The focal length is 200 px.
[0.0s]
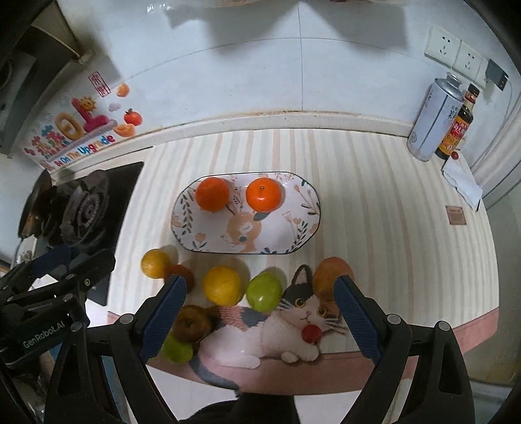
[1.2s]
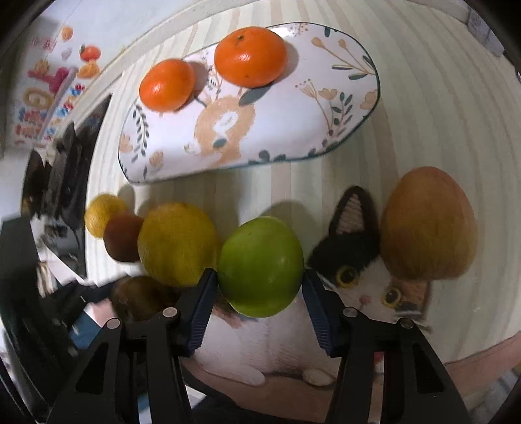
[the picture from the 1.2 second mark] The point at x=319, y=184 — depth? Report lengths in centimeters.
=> 14.1
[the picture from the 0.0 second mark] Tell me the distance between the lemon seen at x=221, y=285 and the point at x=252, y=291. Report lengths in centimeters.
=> 4.7
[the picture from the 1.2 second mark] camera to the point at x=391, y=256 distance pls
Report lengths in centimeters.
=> 8.6
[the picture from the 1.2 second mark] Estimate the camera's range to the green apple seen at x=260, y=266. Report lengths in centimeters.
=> 9.9
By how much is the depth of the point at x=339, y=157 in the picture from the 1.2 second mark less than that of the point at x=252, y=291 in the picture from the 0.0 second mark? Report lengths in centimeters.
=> 14.8
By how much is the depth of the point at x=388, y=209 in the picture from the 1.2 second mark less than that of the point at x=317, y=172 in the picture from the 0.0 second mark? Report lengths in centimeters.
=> 30.5
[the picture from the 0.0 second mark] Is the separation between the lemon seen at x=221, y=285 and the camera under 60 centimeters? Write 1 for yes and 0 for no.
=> 1
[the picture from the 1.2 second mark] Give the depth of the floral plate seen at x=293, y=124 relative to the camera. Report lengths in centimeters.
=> 14.1
